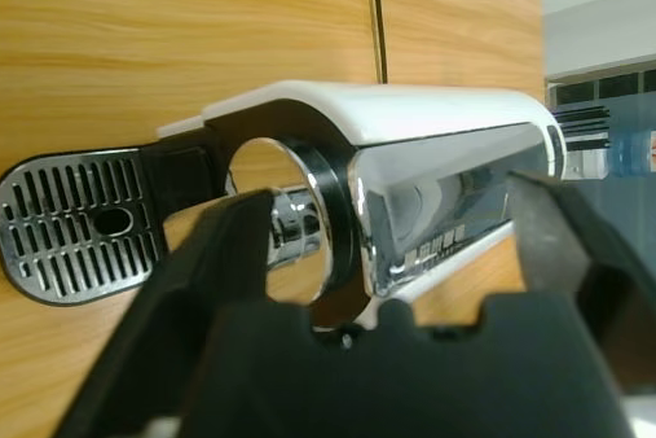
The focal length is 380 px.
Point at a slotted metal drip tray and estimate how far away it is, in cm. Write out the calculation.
Pixel: (79, 240)
Endpoints: (55, 156), (96, 296)
Span in the image = sqrt((96 - 55)^2 + (296 - 156)^2) = 146 px
Physical span: about 8.1 cm
Distance = focal length * physical span / span in the image = 380 * 8.1 / 146 = 21.1 cm
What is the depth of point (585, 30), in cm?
175.8
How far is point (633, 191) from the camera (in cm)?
252.5
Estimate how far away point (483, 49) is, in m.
0.653
